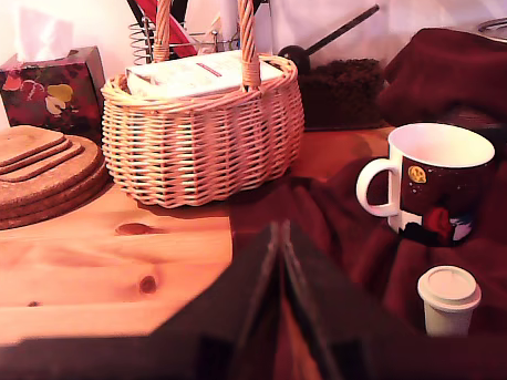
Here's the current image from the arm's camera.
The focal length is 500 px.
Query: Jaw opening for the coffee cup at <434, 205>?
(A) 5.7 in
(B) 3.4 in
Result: (B)
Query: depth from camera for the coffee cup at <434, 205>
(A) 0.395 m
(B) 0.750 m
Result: (A)
